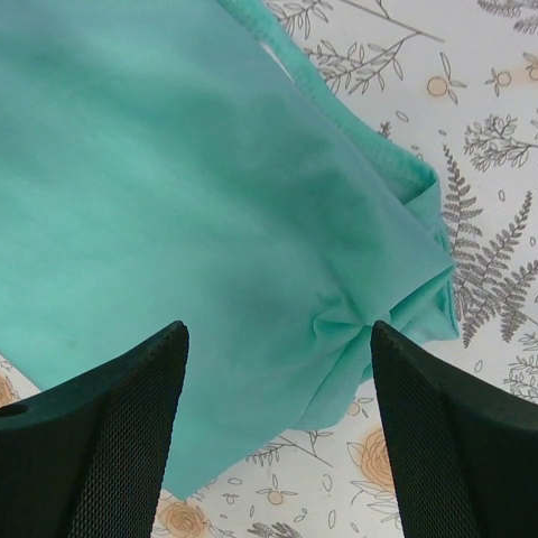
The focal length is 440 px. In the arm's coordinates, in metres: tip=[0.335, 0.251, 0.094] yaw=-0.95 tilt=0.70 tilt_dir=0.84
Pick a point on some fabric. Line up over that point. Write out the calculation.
Fabric: at (132, 174)
Going straight down, the gripper lands at: (299, 295)
Offset right in the image: about -0.076 m
Offset up in the image: about 0.053 m
Image right, in the arm's axes = (cos(yaw), sin(yaw)) = (cos(-0.95), sin(-0.95)) = (0.582, -0.813)
Image up, in the arm's axes = (-sin(yaw), cos(yaw)) = (0.813, 0.582)
Move = offset right * image right + offset up * image up = -0.076 * (0.582, -0.813) + 0.053 * (0.813, 0.582) = (-0.001, 0.093) m
New position = tip + move = (0.335, 0.251) + (-0.001, 0.093) = (0.334, 0.344) m
Distance to move = sqrt((-0.001)^2 + 0.093^2) = 0.093 m
Lined up before moving (within 0.02 m)? 0.093 >= 0.02, so no
